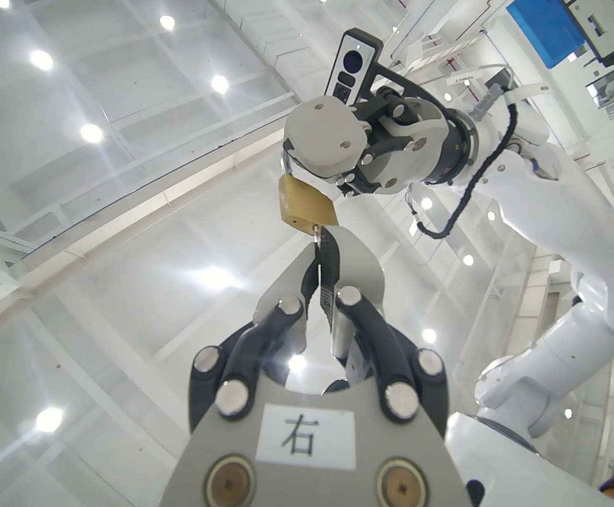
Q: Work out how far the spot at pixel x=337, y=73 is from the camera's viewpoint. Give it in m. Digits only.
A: 0.225
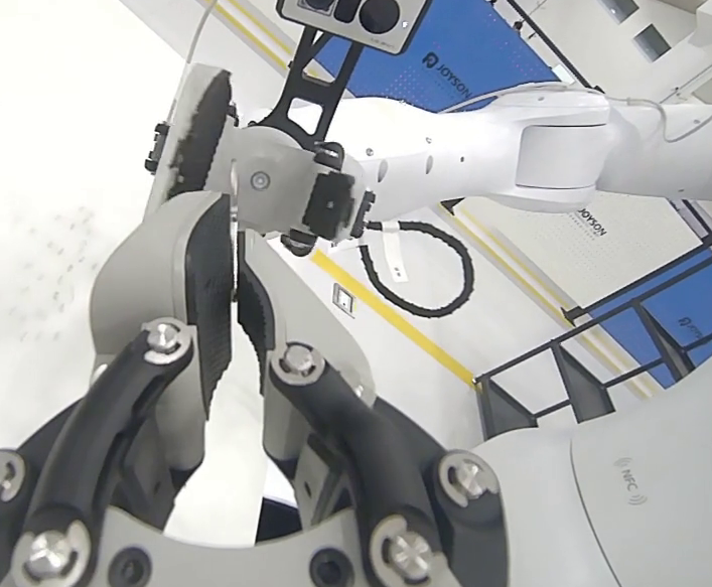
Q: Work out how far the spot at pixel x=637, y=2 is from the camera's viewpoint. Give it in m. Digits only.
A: 6.156
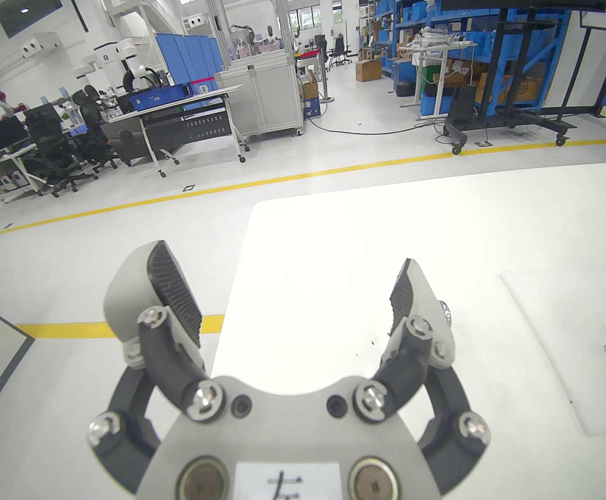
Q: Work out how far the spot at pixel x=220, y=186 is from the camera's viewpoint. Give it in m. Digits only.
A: 2.275
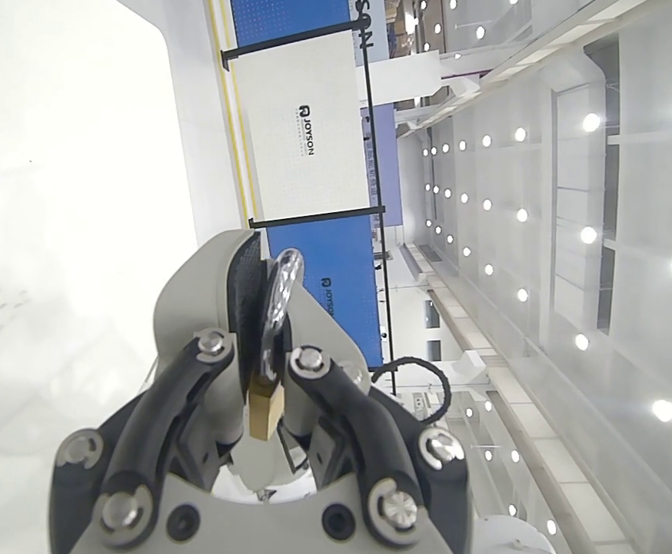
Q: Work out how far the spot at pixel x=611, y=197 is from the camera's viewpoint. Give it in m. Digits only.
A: 6.466
